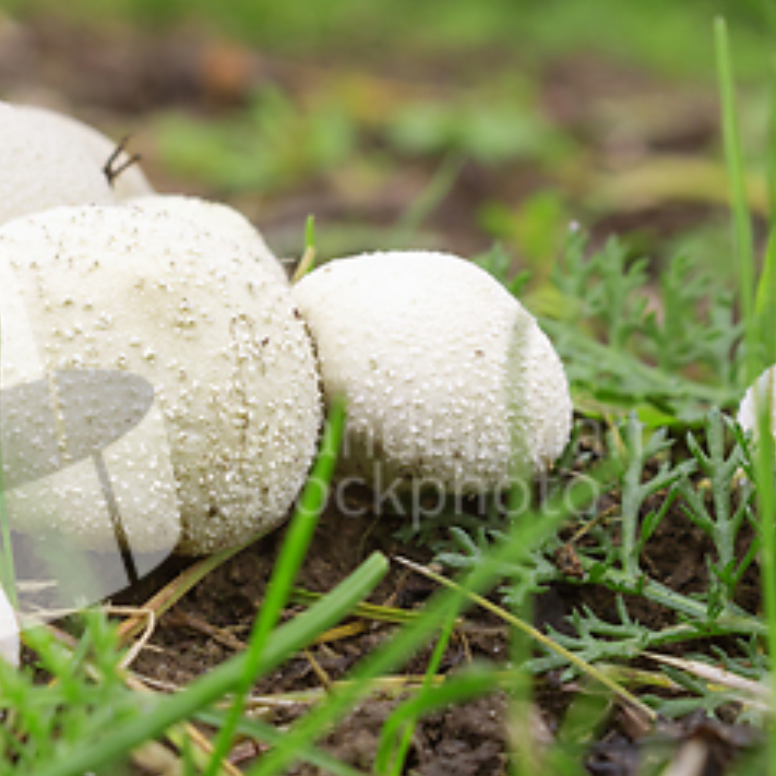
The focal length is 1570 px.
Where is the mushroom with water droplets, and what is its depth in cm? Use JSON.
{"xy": [437, 371], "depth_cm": 19.2}
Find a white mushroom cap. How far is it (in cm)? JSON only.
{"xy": [129, 378], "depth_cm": 17.9}
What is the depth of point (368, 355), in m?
0.19
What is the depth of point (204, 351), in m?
0.18
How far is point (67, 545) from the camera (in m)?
0.18
